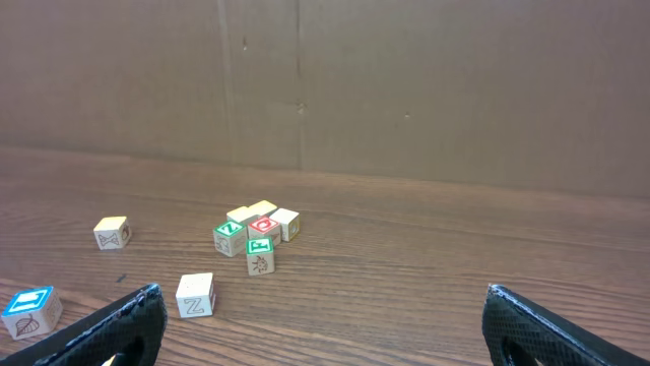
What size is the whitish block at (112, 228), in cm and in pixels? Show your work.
Actual size ≈ 4.0 cm
Endpoints: (111, 218), (114, 248)
Apparent size = sqrt((114 - 111)^2 + (248 - 218)^2) = 30 px
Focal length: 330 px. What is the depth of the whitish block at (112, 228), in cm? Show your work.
Distance = focal length * actual size / apparent size = 330 * 4.0 / 30 = 44.0 cm
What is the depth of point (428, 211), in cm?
51.9
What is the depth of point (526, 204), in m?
0.543
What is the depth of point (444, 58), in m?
0.532
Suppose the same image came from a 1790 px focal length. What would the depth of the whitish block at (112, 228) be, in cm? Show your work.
Distance = focal length * actual size / apparent size = 1790 * 4.0 / 30 = 238.7 cm
